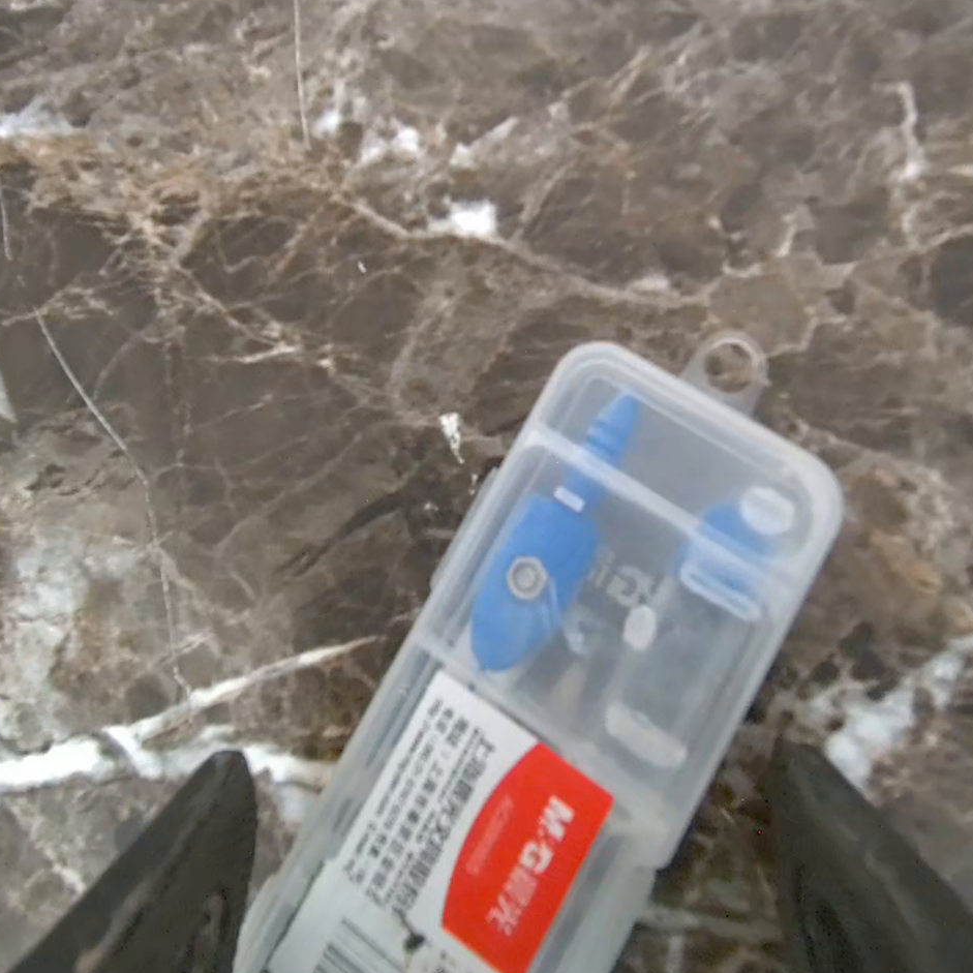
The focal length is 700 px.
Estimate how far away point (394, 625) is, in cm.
10.9
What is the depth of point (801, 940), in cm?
8.6
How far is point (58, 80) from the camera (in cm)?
13.5
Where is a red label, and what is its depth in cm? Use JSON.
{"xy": [534, 832], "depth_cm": 9.4}
